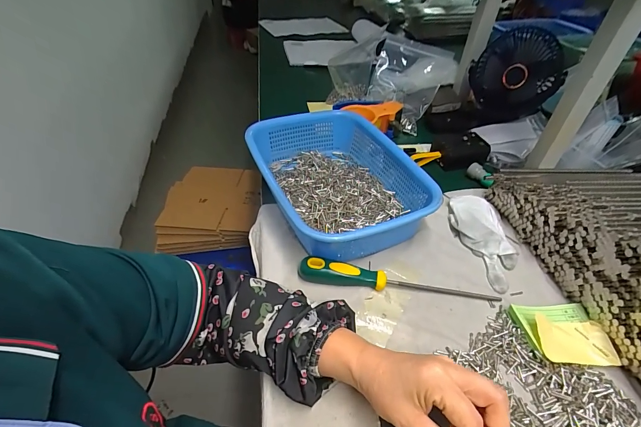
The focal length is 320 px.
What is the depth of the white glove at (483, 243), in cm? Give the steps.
Opposite edges: (448, 201), (508, 290)
True span across the view: about 15.4 cm
Apparent span = sqrt((508 - 448)^2 + (290 - 201)^2) = 107 px
Distance = focal length * true span / apparent span = 320 * 15.4 / 107 = 46.1 cm
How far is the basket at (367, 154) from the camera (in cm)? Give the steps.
Opposite edges: (307, 112), (381, 251)
True span across the view: about 23.9 cm
Apparent span = sqrt((381 - 307)^2 + (251 - 112)^2) = 157 px
Distance = focal length * true span / apparent span = 320 * 23.9 / 157 = 48.7 cm
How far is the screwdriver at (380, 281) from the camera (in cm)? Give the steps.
Opposite edges: (298, 266), (501, 300)
True span across the view: about 25.1 cm
Apparent span = sqrt((501 - 298)^2 + (300 - 266)^2) = 206 px
Distance = focal length * true span / apparent span = 320 * 25.1 / 206 = 39.0 cm
